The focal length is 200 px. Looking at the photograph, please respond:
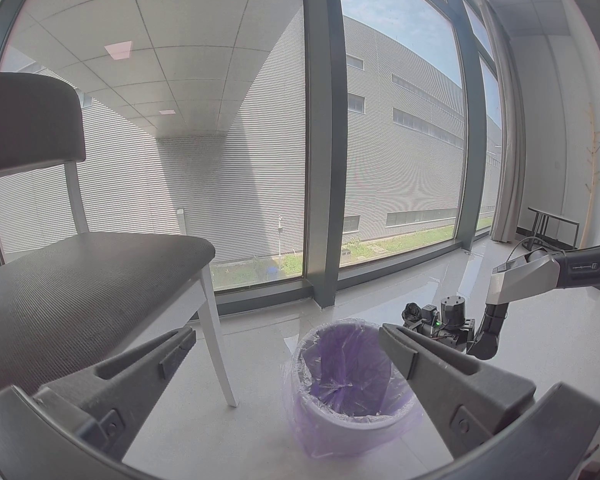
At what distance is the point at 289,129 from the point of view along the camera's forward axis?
26.91 inches

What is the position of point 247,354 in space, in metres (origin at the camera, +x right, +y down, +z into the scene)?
(-0.161, 0.365, 0.567)

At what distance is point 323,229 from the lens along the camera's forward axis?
0.717 meters

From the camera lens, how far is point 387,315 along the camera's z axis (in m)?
0.754

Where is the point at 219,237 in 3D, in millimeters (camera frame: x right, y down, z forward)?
(-301, -8, 702)

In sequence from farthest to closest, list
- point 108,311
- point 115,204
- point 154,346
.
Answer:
1. point 115,204
2. point 108,311
3. point 154,346

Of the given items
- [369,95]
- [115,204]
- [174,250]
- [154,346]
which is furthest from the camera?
[369,95]

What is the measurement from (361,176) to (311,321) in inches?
26.34

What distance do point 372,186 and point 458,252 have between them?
1.078 metres

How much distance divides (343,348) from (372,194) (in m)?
0.766

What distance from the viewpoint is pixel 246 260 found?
778 millimetres

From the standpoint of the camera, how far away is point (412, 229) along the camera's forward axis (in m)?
1.180

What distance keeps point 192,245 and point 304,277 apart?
705 millimetres

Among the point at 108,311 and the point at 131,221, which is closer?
the point at 108,311

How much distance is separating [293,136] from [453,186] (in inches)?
52.87

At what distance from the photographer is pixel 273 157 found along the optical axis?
69.5 cm

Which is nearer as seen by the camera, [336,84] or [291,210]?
[336,84]

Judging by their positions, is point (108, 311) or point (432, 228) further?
point (432, 228)

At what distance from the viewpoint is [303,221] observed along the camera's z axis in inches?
32.71

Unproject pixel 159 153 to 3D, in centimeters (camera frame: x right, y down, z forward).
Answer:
(-45.9, -28.5, 52.0)

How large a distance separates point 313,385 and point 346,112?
73.5 centimetres

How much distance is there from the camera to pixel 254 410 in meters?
0.396

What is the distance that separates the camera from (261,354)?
0.574 metres
